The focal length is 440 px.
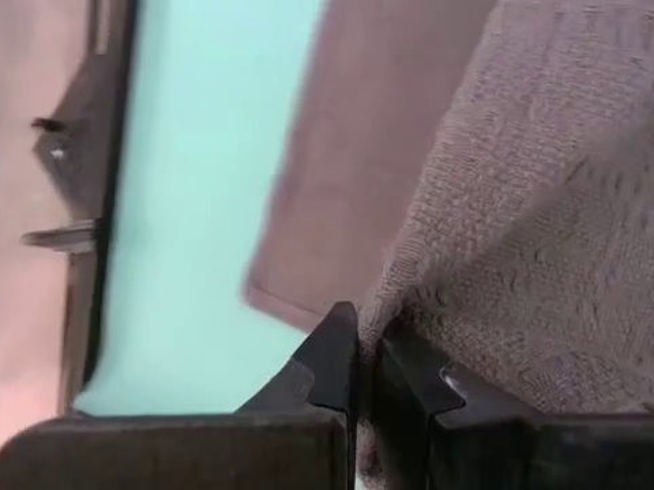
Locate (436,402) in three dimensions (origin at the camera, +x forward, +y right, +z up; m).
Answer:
(0.061, 0.015, -0.022)

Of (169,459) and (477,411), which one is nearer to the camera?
(169,459)

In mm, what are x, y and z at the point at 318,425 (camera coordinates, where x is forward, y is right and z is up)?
(35, -1, -14)

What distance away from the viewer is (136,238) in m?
0.364

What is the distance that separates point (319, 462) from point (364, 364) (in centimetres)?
5.5

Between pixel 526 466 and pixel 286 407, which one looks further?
pixel 286 407

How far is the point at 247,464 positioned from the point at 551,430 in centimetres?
2.5

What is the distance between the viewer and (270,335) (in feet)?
0.984

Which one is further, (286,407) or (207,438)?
(286,407)

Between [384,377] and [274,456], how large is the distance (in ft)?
0.161

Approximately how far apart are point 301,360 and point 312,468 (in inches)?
1.53

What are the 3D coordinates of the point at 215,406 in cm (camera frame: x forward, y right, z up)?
(31.9, -8.1, -11.8)

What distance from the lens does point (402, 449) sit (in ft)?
0.236

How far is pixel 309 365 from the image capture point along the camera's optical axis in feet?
0.237

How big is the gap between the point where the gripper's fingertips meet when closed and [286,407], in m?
0.052

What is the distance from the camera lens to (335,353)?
0.077 meters

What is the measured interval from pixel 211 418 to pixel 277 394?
0.096 ft

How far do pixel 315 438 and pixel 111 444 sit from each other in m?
0.017

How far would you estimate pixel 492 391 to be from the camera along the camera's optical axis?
0.210 ft

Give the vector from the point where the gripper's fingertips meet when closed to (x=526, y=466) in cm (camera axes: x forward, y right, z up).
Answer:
(-7.3, 0.9, 0.2)

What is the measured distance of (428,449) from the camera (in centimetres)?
6.0

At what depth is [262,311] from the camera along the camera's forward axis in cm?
30.3

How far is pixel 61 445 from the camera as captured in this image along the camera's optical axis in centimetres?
3.5
